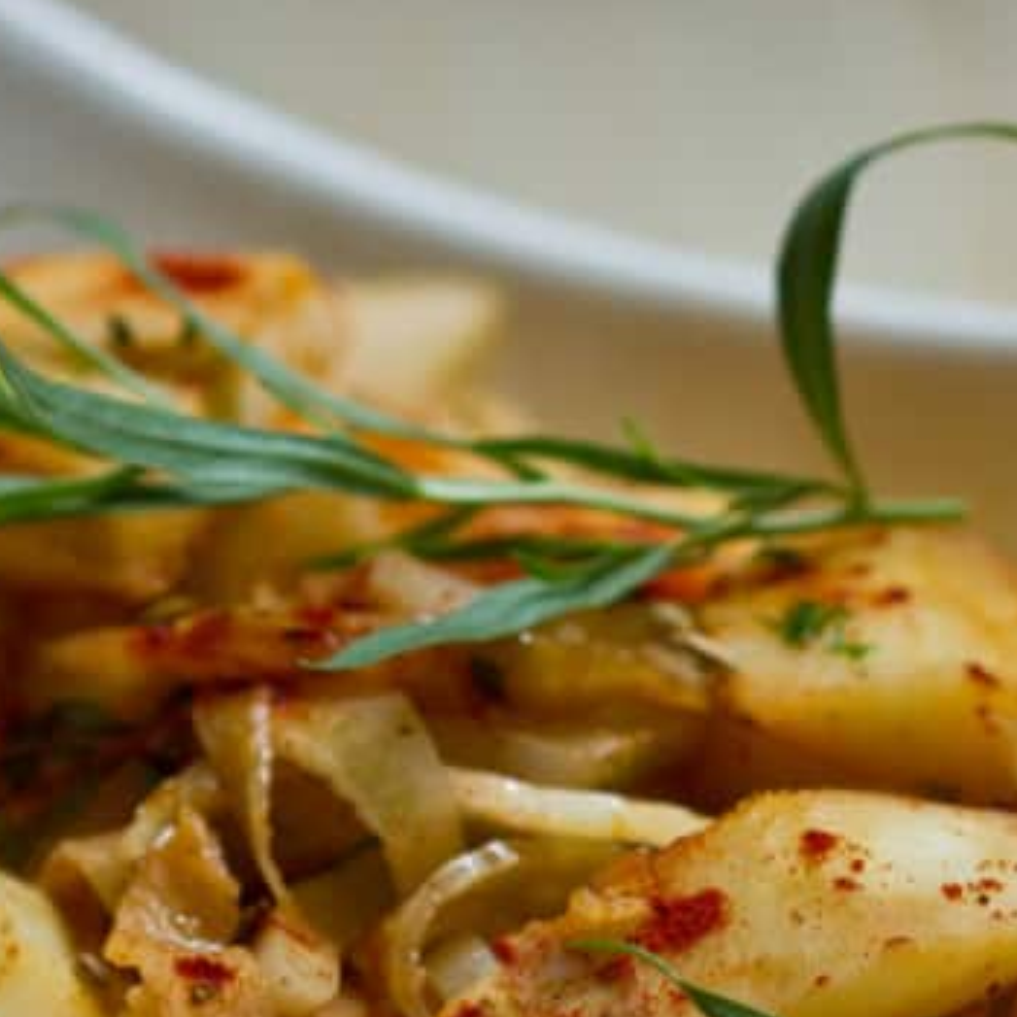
depth at the sliced onion near (569, 811): 331 millimeters
the golden browned potato piece near (817, 919) distance from the sliced onion near (569, 811): 31 millimeters
Euclidean pixel (447, 563)–pixel (834, 578): 31 millimeters
pixel (447, 563) range from camera: 356 millimeters
camera depth of the golden browned potato piece near (817, 919): 307 millimeters
